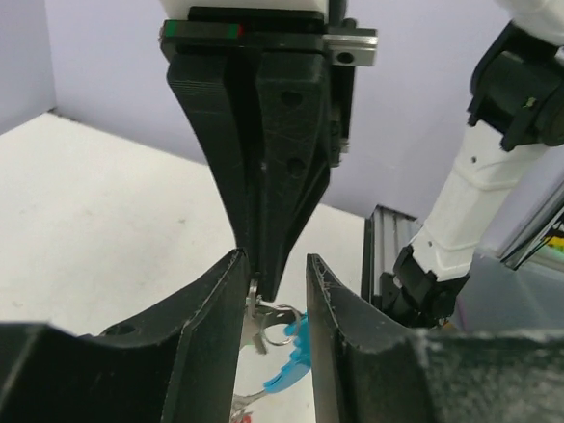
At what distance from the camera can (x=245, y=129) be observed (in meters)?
0.153

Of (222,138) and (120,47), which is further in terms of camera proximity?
(120,47)

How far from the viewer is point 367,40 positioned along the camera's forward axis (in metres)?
0.129

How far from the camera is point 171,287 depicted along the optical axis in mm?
529

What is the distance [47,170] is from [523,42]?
70.0cm

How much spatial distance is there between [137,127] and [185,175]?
19.1cm

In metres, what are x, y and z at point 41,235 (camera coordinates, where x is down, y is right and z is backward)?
(0.034, -0.344, -0.542)

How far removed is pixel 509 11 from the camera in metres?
0.287

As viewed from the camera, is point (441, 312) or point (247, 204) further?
point (441, 312)

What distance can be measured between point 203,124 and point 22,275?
469 millimetres

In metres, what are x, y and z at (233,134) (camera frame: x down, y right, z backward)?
(-0.030, -0.019, -0.147)

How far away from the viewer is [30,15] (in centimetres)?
69.6

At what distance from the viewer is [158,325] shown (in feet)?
0.252

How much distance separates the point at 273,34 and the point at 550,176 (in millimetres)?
751

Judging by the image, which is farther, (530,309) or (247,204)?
(530,309)

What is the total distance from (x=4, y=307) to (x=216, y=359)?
48.1cm

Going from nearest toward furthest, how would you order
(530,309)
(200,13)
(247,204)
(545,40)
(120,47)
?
(200,13)
(247,204)
(545,40)
(530,309)
(120,47)

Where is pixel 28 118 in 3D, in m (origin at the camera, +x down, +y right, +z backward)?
(-0.189, -0.511, -0.766)

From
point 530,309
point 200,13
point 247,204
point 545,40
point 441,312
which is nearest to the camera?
point 200,13

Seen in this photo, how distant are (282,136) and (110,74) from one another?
760 mm

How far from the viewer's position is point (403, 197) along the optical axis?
2.609ft

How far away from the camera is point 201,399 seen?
0.250 ft

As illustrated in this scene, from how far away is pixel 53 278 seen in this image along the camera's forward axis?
1.616 feet
